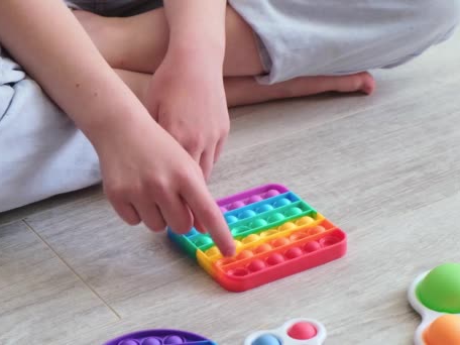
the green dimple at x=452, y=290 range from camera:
0.967 m
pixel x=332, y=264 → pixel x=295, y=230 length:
0.045 m
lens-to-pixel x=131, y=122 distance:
1.030 m
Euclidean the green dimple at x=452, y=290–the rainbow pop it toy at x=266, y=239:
0.166 m
